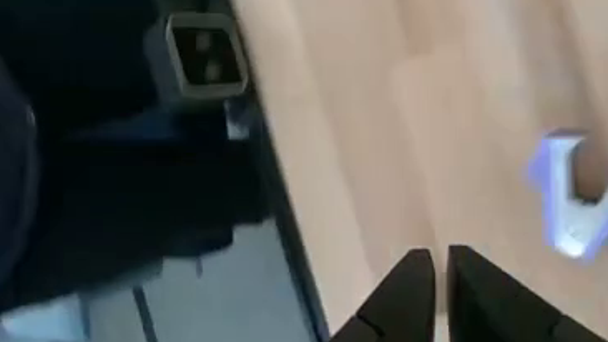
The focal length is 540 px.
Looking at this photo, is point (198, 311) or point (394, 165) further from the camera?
point (198, 311)

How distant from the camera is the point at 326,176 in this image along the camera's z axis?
0.310 meters

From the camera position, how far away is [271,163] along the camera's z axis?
33.7 cm

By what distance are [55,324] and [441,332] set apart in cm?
84.0

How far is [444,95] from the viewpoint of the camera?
0.827 ft

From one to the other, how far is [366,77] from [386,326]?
223 mm

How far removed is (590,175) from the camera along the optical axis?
213 mm

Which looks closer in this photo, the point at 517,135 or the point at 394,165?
the point at 517,135

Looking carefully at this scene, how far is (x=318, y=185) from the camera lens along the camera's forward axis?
1.035ft

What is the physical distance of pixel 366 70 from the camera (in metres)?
0.279

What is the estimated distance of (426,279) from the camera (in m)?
0.086

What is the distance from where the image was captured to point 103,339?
1778 mm

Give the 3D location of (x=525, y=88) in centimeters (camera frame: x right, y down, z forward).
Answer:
(9.7, -3.6, 22.5)

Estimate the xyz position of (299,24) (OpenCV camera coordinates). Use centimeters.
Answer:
(-0.1, -8.2, 30.4)

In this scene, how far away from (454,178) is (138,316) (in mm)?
1515

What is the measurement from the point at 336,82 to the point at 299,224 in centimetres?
9.1

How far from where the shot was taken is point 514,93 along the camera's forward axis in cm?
22.9

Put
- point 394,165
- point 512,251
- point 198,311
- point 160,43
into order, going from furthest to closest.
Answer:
1. point 198,311
2. point 160,43
3. point 394,165
4. point 512,251

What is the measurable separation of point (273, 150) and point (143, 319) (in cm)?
141.9

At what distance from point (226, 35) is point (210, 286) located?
45.32 inches

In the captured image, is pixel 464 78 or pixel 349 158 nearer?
pixel 464 78

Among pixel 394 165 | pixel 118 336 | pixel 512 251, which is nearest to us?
pixel 512 251

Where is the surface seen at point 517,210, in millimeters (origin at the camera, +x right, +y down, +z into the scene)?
(98, 18, 237)
